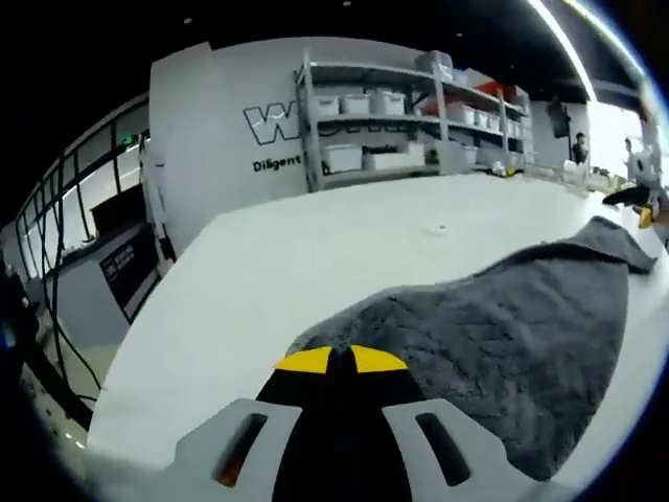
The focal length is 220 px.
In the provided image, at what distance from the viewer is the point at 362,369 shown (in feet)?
0.29

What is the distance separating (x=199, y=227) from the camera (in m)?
2.09

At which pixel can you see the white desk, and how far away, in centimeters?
(314, 251), 32.2 centimeters

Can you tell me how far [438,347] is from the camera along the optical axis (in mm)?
127

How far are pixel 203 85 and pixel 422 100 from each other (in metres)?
2.87

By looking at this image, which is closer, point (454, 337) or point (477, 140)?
point (454, 337)

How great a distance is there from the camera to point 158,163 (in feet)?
5.13

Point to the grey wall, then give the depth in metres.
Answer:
(224, 157), 2.006 metres

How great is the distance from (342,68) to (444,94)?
6.029 ft

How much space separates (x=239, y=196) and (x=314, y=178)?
84.4cm

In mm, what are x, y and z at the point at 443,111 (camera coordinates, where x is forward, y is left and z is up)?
(1963, -1188, 1574)

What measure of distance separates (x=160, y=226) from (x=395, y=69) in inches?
111.39

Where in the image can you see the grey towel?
(503, 335)

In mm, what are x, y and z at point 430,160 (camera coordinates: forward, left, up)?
(2552, -1180, 1160)

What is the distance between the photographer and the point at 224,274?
0.942 feet

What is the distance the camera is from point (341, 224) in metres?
0.43

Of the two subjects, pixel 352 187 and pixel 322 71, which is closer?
pixel 352 187

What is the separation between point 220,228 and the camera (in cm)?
55.4

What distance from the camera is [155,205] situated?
152.0 centimetres

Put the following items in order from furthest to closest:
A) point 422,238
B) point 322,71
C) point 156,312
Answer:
point 322,71 → point 422,238 → point 156,312
